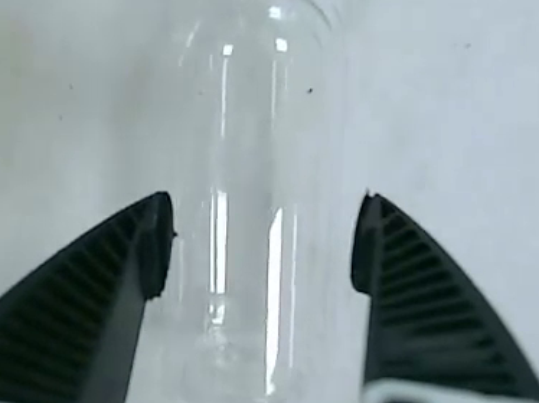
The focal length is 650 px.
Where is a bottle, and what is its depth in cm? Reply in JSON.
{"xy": [257, 98], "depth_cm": 18.0}
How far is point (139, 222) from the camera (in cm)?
12.4
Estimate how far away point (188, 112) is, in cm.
17.9
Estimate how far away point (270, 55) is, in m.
0.179
